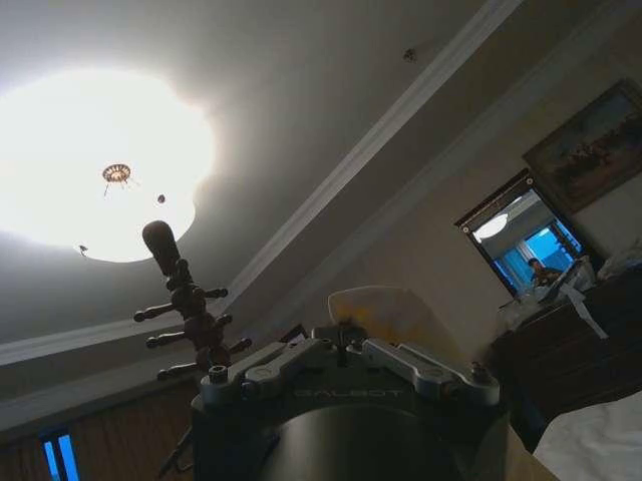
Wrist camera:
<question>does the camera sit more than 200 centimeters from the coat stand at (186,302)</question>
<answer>No</answer>
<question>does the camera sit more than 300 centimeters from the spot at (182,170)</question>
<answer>No</answer>
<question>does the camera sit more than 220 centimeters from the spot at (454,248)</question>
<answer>Yes</answer>
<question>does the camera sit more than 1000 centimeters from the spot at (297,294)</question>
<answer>No</answer>
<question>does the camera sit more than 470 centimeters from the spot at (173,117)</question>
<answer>No</answer>
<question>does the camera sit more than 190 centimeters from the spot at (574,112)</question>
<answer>Yes</answer>
